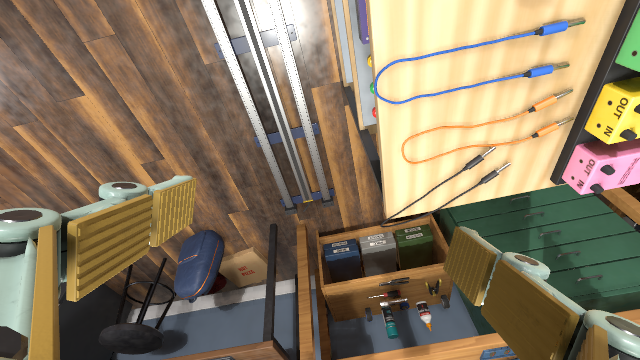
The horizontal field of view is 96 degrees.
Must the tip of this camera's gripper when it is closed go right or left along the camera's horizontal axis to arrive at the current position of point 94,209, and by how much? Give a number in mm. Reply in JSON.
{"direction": "left", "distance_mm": 96}

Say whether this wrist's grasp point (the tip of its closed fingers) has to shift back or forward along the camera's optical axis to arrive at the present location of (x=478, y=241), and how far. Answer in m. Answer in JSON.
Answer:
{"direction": "back", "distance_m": 0.028}

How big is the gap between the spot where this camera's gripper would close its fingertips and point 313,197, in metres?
1.53

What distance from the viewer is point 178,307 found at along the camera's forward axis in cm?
231.9

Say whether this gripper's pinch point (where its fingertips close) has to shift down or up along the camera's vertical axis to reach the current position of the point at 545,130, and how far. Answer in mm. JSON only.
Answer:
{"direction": "up", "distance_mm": 125}

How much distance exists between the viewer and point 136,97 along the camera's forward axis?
125.8 centimetres

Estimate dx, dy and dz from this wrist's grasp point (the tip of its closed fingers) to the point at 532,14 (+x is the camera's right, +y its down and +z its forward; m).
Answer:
(0.312, -0.275, 0.227)

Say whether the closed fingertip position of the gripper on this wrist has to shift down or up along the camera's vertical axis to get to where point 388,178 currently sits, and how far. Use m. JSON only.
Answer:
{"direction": "up", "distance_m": 0.033}

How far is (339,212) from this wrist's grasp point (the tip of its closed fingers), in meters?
1.66

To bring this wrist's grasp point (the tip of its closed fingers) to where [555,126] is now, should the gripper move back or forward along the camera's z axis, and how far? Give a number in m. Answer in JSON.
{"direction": "forward", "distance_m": 0.348}

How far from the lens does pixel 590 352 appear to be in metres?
0.09

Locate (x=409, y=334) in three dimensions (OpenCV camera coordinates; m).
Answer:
(0.574, 0.991, 1.845)

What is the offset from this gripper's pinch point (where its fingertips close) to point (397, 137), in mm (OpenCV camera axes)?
(145, -111, 348)

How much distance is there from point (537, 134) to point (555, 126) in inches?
1.22

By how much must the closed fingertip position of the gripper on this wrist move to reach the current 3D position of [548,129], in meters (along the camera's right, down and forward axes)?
(0.434, -0.127, 0.351)

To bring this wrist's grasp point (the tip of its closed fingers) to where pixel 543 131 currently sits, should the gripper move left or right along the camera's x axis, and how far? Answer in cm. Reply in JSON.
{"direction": "right", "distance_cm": 42.7}

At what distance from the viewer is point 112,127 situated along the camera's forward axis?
133.9 centimetres

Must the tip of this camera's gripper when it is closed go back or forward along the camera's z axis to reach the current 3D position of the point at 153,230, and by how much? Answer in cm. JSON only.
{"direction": "back", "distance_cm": 4.2}
